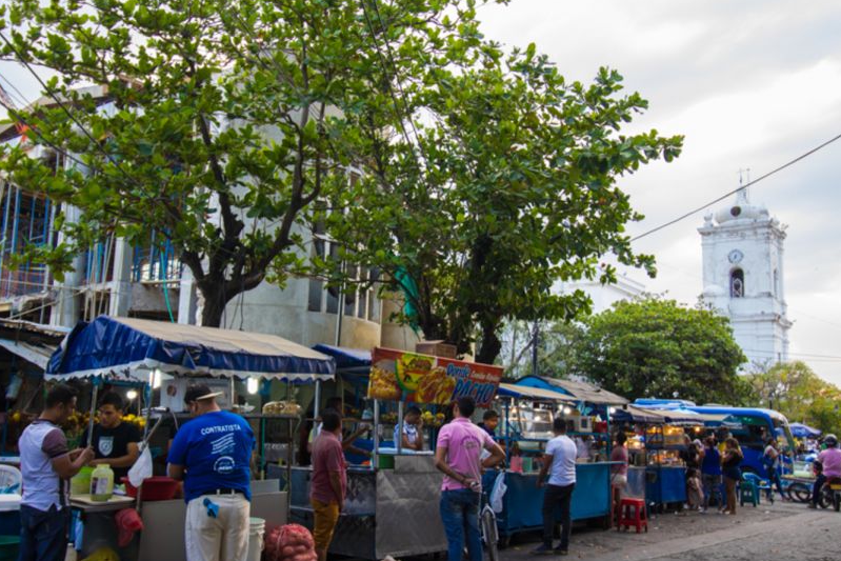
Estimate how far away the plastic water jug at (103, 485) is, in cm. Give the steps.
Edge pixels: (101, 464), (101, 501)
True size ≈ 31.9 cm
Apparent size = 501 - 464 = 37 px
Focal length ≈ 700 px
Depth = focal length · true size / apparent size = 700 · 31.9 / 37 = 603.5 cm
